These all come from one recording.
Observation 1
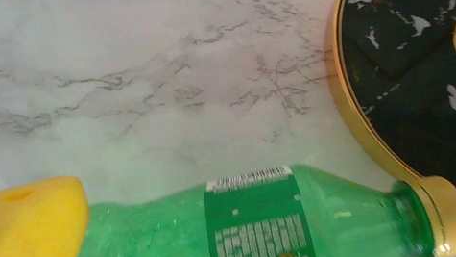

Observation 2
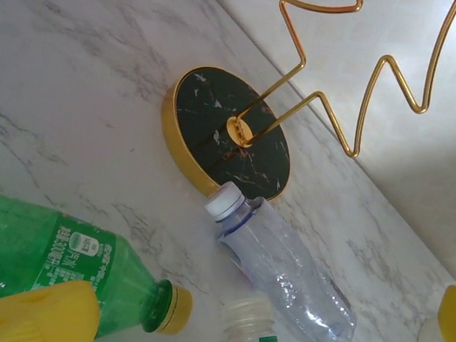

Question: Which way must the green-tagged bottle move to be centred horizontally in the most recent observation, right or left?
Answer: Right

